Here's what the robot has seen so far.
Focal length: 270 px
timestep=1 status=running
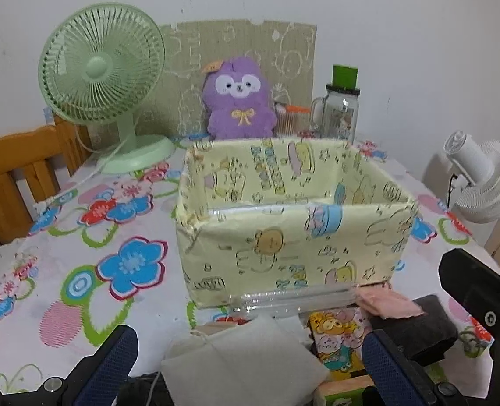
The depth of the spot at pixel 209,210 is 33.2 centimetres.
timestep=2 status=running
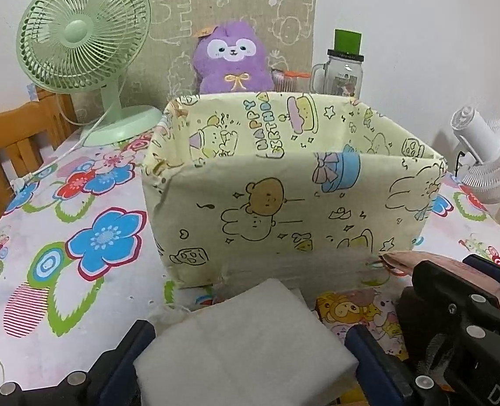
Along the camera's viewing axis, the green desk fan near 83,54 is 29.1 centimetres out.
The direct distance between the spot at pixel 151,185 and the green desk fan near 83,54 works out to 33.3 centimetres.
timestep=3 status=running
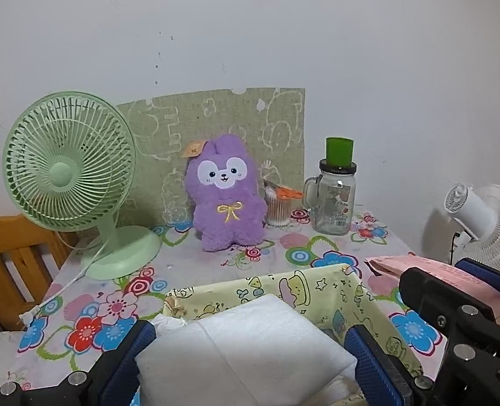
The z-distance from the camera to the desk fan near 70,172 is 30.1 centimetres.
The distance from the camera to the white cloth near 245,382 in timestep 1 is 12.6 centimetres.
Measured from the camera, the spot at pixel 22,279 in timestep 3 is 54.2 centimetres away.
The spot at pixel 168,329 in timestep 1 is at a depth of 20.5 centimetres.
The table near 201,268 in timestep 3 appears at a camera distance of 43.6 centimetres.
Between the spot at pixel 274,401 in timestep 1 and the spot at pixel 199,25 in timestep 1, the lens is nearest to the spot at pixel 274,401 in timestep 1.
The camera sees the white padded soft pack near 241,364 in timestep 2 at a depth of 8.4 centimetres.
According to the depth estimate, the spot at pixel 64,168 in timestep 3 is 29.4 centimetres from the camera.
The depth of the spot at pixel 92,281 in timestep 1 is 24.8 centimetres.
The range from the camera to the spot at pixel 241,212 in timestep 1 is 17.4 centimetres.
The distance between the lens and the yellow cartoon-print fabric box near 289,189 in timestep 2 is 13.5 centimetres.
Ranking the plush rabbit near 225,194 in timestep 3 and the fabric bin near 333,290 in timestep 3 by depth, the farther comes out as the plush rabbit.
